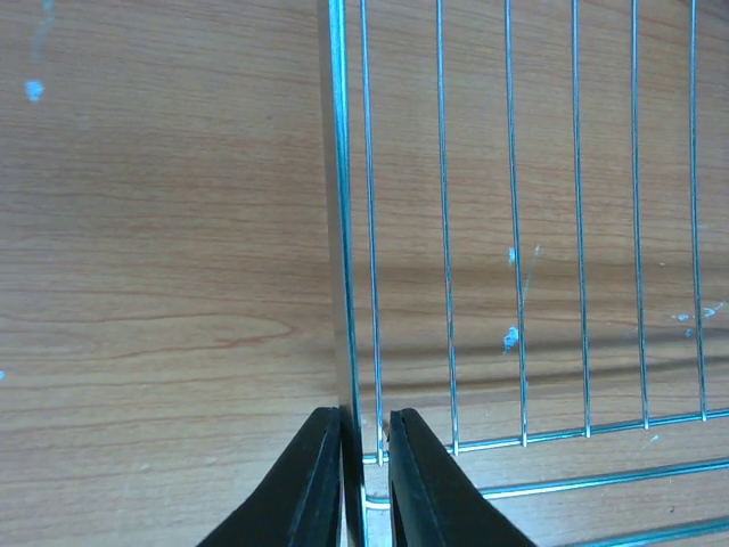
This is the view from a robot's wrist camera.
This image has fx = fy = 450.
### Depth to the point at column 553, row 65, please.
~21.3cm.

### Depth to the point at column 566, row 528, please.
~21.0cm.

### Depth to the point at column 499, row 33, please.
~20.8cm.

